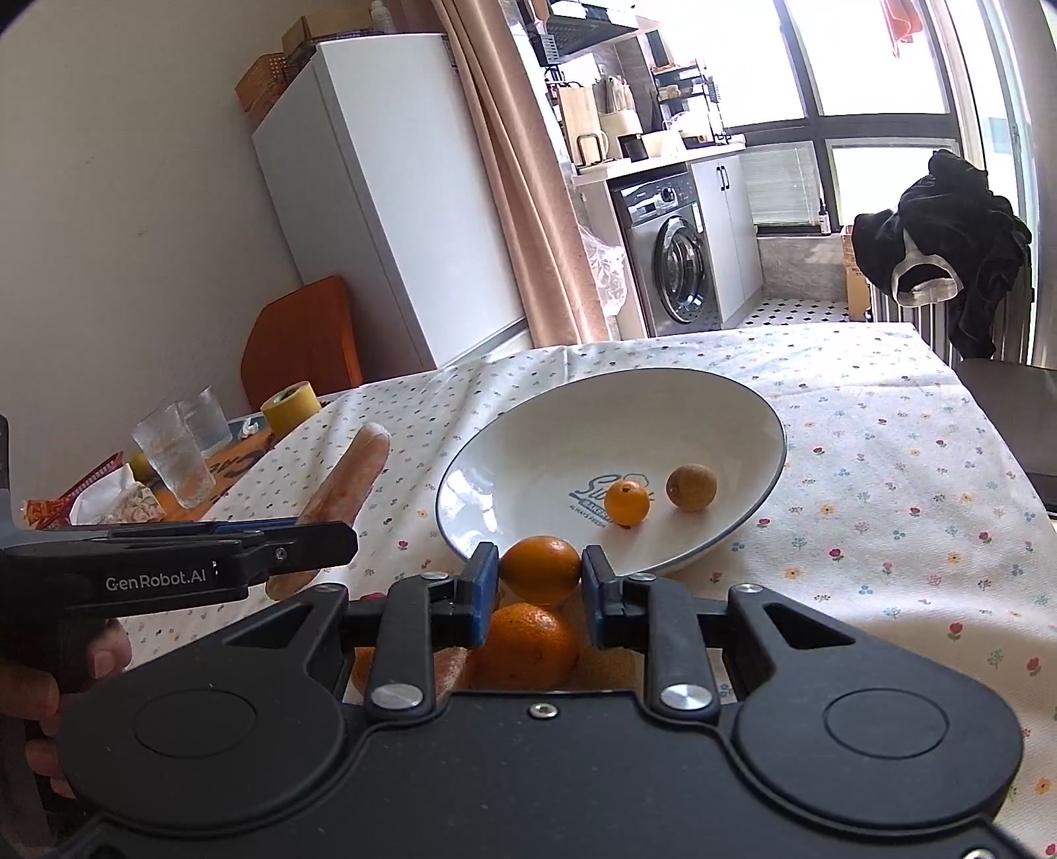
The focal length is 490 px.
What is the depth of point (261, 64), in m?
0.89
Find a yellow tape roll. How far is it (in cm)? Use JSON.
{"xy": [291, 407], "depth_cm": 59.0}
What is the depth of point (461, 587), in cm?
10.5
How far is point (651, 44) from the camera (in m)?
2.14
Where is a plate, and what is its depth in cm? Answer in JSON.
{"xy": [541, 466], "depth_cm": 33.9}
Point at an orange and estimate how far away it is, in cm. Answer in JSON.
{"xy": [537, 567], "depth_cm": 13.0}
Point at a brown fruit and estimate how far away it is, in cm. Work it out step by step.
Position in the image: (692, 487)
Edge pixels: (666, 487), (717, 487)
Span in the image = 717 - 666 = 51 px
Real span ≈ 2.8 cm
Distance = focal length · real span / span in the image = 490 · 2.8 / 51 = 26.9 cm
